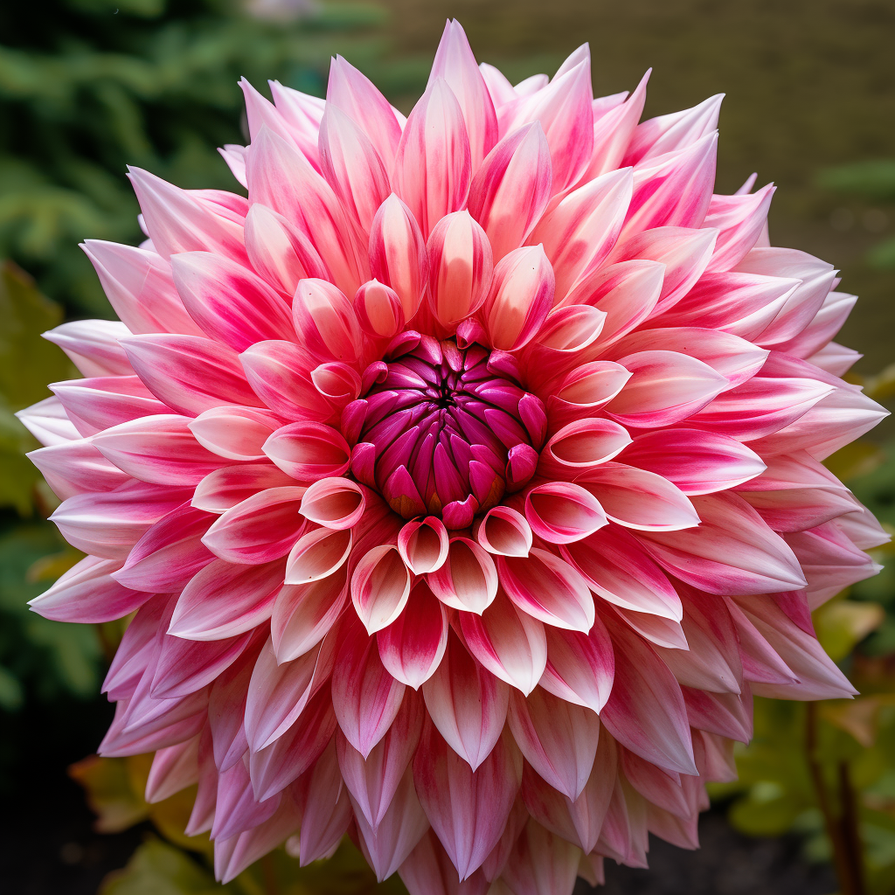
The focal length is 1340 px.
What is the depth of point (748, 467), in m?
0.27
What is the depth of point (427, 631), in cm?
27.6
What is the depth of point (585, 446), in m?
0.29
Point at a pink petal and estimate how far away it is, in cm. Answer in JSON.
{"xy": [725, 550], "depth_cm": 27.2}
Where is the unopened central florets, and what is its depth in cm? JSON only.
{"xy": [447, 433], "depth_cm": 29.4}
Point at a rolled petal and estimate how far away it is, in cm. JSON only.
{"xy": [306, 614], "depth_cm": 27.2}
